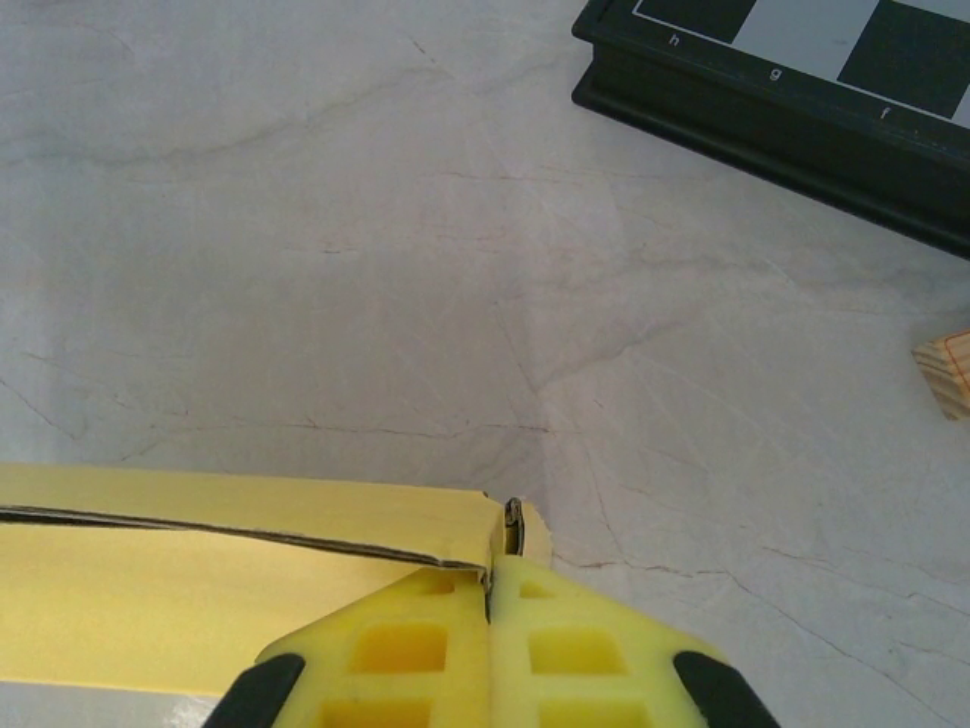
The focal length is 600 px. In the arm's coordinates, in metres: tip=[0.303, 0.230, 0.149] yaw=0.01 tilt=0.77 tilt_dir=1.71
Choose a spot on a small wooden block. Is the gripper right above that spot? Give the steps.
Small wooden block: pixel (944, 372)
Where the gripper would land: (531, 567)
Error right in the picture ≈ 0.152 m
Error up in the picture ≈ 0.065 m
Picture right, in the arm's axes = (cos(yaw), sin(yaw)) = (cos(0.01), sin(0.01)) = (1.000, 0.010)
Picture up, in the arm's axes = (-sin(yaw), cos(yaw)) = (-0.010, 1.000)
Move = error right × picture right + error up × picture up = 0.152 × (1.000, 0.010) + 0.065 × (-0.010, 1.000) = (0.151, 0.067) m
Target = tip + move = (0.303, 0.230) + (0.151, 0.067) = (0.454, 0.297) m
Length of the move = √(0.151² + 0.067²) = 0.165 m
Lined up (within 0.02 m)? 0.165 ≥ 0.02, so no
